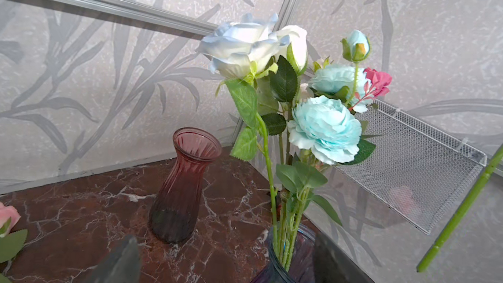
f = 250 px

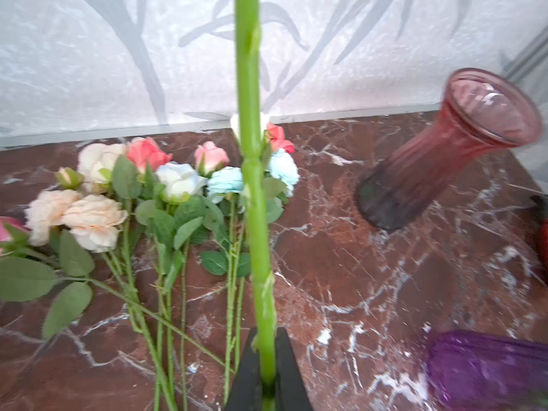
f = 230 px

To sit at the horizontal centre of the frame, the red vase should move left.
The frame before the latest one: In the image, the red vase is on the left.
